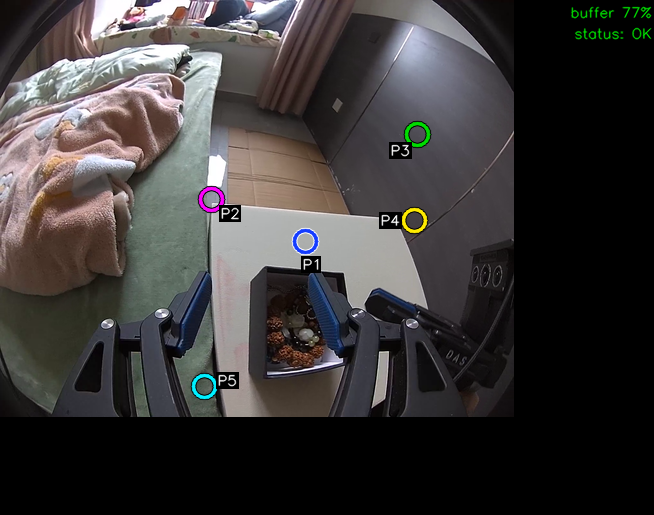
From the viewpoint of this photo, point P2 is 84.9 centimetres away.
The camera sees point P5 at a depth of 15.6 centimetres.
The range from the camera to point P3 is 58.4 centimetres.
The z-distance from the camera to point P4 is 64.0 centimetres.
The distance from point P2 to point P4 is 88.7 centimetres.
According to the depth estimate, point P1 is 30.5 centimetres from the camera.
